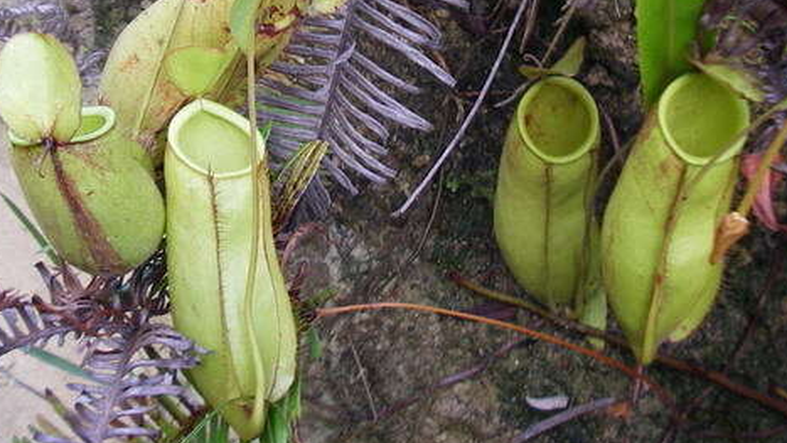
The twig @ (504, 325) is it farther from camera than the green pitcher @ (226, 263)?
Yes

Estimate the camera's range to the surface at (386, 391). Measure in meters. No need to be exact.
Around 0.45 meters

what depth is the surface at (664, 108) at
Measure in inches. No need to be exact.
Around 13 inches

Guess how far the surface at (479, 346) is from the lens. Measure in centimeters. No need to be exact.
Around 45 centimeters

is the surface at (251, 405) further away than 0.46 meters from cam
No

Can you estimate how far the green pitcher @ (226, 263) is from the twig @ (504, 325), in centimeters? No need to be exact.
Around 14 centimeters

